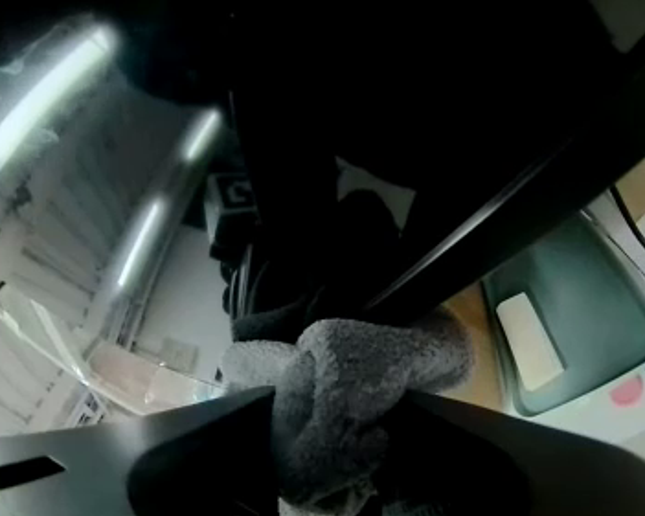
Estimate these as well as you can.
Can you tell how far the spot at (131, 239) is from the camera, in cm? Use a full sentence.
The estimated depth of the spot at (131, 239) from the camera is 327.9 cm.
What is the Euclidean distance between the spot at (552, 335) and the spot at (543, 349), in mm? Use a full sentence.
The straight-line distance between the spot at (552, 335) and the spot at (543, 349) is 29 mm.
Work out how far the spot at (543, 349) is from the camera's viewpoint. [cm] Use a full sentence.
From the viewpoint of this photo, the spot at (543, 349) is 36.9 cm away.
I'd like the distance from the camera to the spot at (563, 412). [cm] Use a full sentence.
The camera sees the spot at (563, 412) at a depth of 30.7 cm.
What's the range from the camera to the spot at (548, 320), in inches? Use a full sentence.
Looking through the camera, the spot at (548, 320) is about 15.2 in away.
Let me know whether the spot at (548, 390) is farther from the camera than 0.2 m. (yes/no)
Yes.
